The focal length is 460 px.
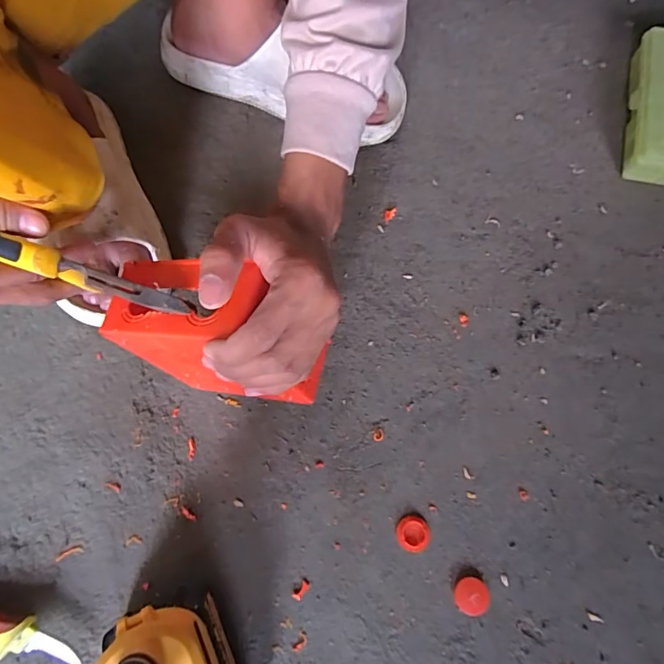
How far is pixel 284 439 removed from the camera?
40.4 centimetres

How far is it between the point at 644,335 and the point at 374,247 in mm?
266

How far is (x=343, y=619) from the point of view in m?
0.368

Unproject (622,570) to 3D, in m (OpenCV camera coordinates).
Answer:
(0.233, 0.194, 0.397)

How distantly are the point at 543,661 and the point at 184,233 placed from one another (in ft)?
1.558

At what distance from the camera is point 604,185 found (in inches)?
20.67

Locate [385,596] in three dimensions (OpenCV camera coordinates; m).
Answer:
(0.041, 0.215, 0.376)

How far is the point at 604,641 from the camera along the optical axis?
37.8cm

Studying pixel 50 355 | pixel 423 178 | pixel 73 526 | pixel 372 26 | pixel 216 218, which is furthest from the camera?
pixel 423 178

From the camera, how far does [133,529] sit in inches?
14.50

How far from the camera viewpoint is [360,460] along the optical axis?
0.407 metres

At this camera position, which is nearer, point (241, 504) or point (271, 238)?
point (271, 238)

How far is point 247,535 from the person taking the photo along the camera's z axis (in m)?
0.378

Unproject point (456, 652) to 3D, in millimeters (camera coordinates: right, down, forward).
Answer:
(96, 252, 369)

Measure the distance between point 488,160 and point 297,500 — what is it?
0.402 metres

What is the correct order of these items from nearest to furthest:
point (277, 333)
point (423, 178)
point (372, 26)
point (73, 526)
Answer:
point (277, 333), point (372, 26), point (73, 526), point (423, 178)

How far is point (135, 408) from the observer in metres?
0.396

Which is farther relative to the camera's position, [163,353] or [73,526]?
[73,526]

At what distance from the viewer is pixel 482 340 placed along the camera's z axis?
0.452 metres

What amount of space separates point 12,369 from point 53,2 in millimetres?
295

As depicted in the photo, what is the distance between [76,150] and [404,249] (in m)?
0.303

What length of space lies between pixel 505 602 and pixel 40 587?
0.377 meters

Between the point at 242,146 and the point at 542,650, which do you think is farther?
the point at 242,146
